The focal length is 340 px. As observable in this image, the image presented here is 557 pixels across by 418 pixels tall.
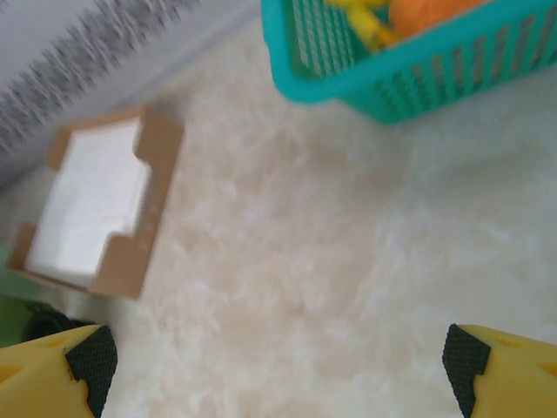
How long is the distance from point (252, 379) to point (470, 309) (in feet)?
0.550

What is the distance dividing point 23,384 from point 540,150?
268mm

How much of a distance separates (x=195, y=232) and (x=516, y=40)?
29.6cm

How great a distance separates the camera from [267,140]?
338 millimetres

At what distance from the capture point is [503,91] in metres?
0.234

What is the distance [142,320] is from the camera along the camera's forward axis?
357mm

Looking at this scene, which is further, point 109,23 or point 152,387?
point 109,23

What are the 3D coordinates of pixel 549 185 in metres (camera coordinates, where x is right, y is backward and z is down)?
(0.163, -0.204, -0.016)

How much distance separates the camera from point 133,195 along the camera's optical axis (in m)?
0.367

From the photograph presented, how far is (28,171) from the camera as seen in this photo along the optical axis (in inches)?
26.27

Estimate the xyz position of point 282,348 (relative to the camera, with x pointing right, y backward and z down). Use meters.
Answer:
(0.003, -0.265, 0.105)

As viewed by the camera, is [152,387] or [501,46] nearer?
[501,46]

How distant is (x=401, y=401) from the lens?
0.212 meters

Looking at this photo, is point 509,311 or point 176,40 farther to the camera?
point 176,40

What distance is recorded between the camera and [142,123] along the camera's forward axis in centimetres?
36.5

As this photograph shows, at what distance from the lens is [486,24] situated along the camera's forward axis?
0.495ft

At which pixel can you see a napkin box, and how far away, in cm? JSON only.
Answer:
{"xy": [96, 205], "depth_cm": 39.9}

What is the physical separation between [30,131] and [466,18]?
67.4cm
